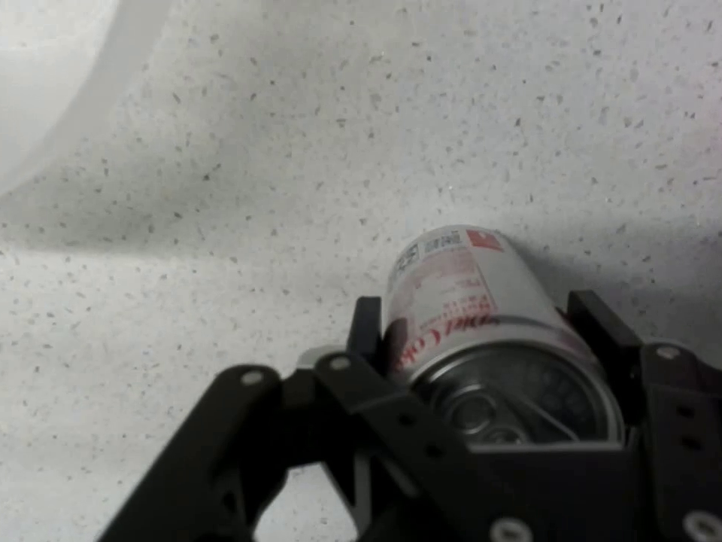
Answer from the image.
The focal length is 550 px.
Euclidean the point at (28,220)–the point at (547,491) (mm): 225
Euclidean the point at (628,225)–the point at (139,137) (mm): 192
Euclidean the point at (384,402)–the point at (670,41) (mm): 171
depth at the point at (547,491) (mm): 87
distance camera to the point at (139,137) (mm): 214
greater camera distance (the point at (670,41), the point at (384,402)): point at (670,41)
depth of the point at (28,220) (mm): 229
the point at (441,199) observed depth (mm): 213
